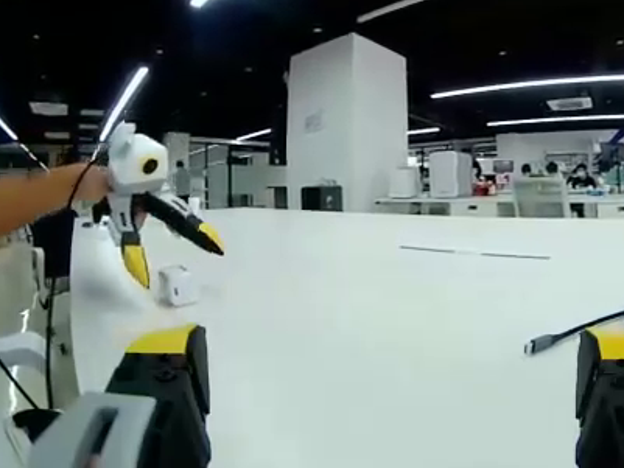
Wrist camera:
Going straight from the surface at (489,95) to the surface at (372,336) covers 5.46 m.
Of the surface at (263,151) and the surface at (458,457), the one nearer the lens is the surface at (458,457).
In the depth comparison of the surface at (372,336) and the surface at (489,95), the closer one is the surface at (372,336).
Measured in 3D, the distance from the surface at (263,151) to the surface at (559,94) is 5.13 m.
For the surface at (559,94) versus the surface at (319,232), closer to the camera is the surface at (319,232).
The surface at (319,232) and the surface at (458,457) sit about 0.83 m from each other.
